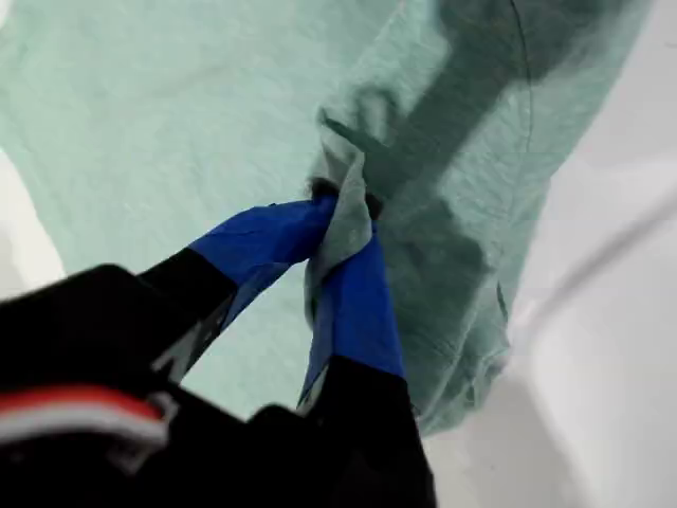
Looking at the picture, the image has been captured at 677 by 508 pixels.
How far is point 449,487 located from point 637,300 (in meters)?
0.117

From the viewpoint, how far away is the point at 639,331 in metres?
0.182

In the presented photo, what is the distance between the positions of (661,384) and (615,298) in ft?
0.110

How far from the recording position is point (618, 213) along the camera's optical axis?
17.6cm

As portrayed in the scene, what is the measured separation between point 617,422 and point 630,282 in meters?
0.053

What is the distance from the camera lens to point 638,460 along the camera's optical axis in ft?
0.628

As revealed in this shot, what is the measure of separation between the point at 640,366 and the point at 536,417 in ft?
0.141

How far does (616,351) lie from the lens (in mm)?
187

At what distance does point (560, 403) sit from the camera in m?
0.199

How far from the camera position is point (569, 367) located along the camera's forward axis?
195 millimetres

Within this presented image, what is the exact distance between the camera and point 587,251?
0.184 meters

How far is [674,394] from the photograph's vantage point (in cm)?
18.1

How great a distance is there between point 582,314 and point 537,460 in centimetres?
6.6

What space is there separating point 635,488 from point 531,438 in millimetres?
39

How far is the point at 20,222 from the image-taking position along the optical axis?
0.368 m

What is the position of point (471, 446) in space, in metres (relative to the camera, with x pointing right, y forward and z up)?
(0.058, 0.224, -0.083)

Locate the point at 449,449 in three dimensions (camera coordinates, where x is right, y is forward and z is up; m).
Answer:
(0.050, 0.229, -0.086)

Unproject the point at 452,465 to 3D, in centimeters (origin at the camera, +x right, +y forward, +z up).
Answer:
(5.2, 23.0, -9.3)
